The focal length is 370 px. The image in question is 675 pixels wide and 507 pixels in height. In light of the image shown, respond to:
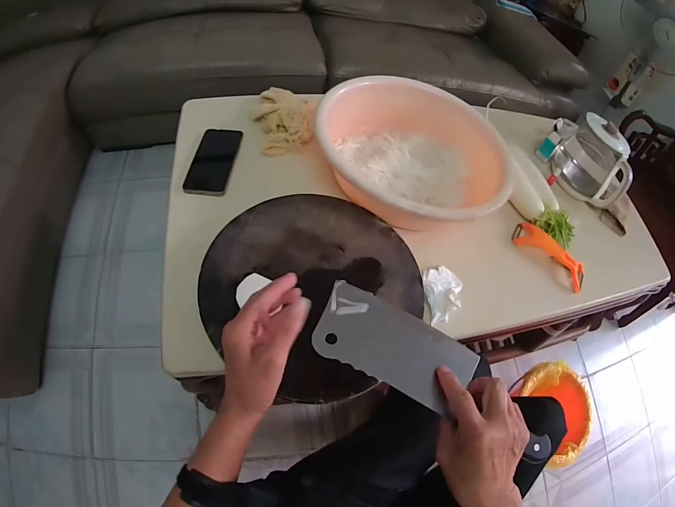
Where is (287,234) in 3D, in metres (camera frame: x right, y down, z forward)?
(-0.072, -0.027, 0.536)

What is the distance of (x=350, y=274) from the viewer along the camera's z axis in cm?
52.5

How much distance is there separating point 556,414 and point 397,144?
0.562 metres

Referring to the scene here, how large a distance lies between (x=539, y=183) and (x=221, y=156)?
2.154 ft

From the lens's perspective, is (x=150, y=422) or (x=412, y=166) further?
(x=150, y=422)

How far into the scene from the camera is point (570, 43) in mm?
1577

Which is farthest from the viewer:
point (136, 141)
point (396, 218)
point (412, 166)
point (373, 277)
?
point (136, 141)

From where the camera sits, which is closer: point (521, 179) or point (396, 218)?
point (396, 218)

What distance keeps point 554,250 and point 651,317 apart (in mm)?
1394

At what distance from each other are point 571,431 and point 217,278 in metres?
0.901

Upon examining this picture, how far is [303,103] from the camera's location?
71.7 centimetres

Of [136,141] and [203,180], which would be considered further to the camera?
[136,141]

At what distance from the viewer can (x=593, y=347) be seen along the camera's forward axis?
3.799ft

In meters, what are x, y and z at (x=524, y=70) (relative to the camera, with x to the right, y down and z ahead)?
(0.738, -0.728, 1.214)

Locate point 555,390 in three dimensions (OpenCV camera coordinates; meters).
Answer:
(0.553, 0.345, 0.781)

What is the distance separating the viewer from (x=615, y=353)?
45.39 inches

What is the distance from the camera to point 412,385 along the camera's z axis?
1.105 feet

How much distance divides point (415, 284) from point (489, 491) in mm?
318

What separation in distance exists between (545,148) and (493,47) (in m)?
0.738

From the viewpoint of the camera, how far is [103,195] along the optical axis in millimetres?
1135

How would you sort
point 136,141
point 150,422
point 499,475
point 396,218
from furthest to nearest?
1. point 136,141
2. point 150,422
3. point 396,218
4. point 499,475

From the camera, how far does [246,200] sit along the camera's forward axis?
0.587m

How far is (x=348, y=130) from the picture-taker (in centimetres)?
69.0
